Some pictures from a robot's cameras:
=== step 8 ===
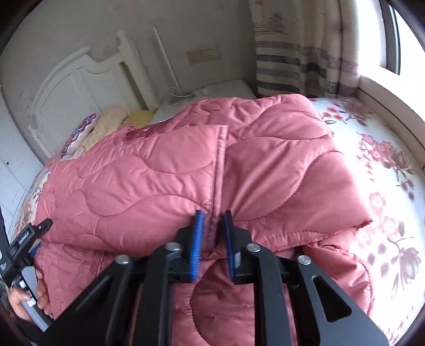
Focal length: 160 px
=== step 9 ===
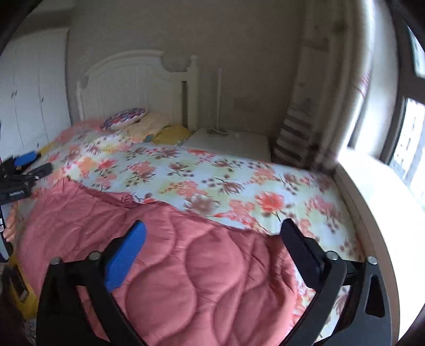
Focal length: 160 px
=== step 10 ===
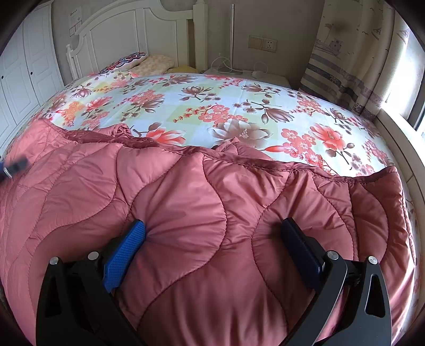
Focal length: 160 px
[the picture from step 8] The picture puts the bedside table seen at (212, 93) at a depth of 77.5 cm.
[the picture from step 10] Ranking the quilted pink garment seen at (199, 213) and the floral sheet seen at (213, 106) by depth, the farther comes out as the floral sheet.
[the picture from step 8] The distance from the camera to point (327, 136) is 12.6 cm.
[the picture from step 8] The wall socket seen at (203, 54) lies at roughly 73.8 cm from the camera.
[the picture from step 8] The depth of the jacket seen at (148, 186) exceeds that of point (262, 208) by 2.1 cm.
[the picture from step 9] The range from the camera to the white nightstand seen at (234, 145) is 98.4 cm.
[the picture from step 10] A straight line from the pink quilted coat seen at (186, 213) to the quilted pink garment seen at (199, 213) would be 0.8 cm long.
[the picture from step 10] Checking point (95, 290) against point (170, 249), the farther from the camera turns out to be point (170, 249).
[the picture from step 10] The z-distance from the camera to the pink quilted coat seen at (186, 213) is 10.1 cm.
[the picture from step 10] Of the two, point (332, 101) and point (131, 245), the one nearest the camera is point (131, 245).
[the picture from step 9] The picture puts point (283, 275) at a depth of 18.5 cm.
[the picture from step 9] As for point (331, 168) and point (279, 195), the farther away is point (331, 168).
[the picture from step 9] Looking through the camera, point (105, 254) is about 6.1 cm away.
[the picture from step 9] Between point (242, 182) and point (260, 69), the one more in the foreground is point (242, 182).
